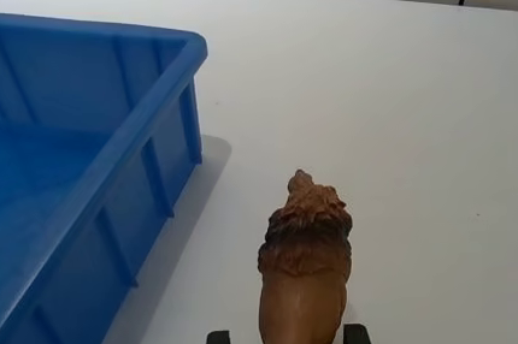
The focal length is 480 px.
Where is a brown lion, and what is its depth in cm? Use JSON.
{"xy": [300, 277], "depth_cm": 16.1}
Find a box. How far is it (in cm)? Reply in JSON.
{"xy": [71, 41], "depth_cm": 26.0}
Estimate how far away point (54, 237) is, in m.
0.15
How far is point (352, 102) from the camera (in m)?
0.34
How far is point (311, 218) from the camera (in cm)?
16.1
